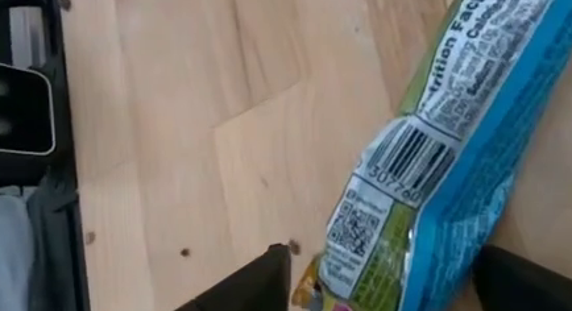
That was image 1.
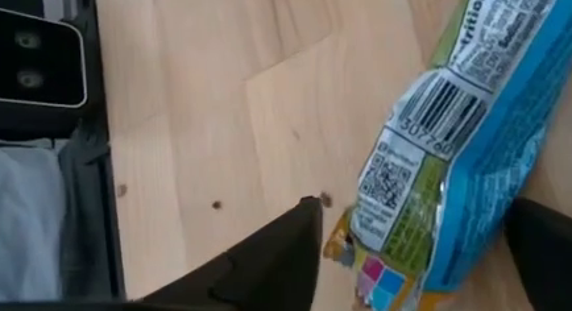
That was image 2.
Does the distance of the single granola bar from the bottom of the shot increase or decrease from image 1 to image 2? increase
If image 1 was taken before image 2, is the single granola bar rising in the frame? yes
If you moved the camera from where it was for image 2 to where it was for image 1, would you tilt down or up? up
